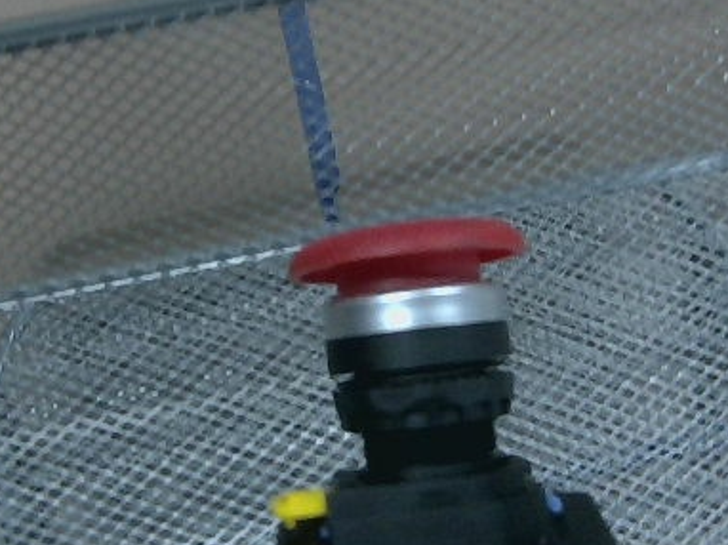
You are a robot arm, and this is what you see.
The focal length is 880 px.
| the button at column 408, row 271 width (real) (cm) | 1.2 |
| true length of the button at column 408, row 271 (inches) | 1.7 |
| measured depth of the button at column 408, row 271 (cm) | 15.8 |
